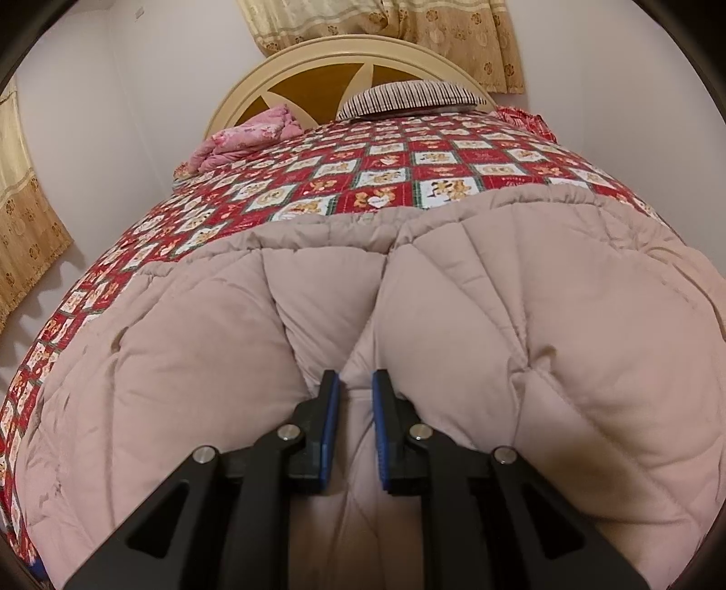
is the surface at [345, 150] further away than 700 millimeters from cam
No.
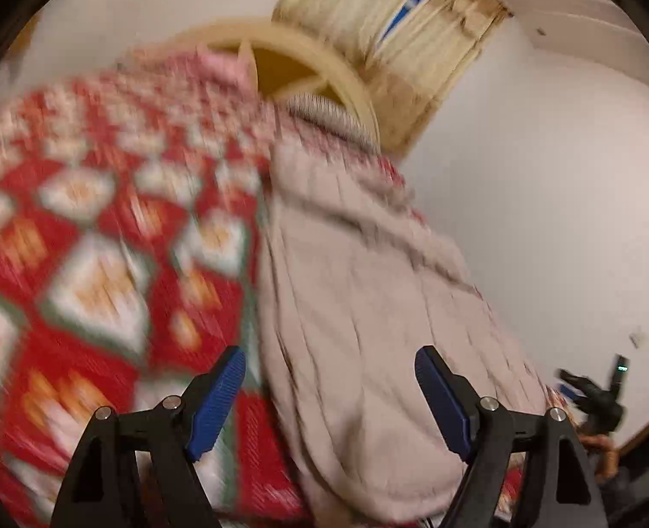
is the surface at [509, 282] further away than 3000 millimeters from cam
No.
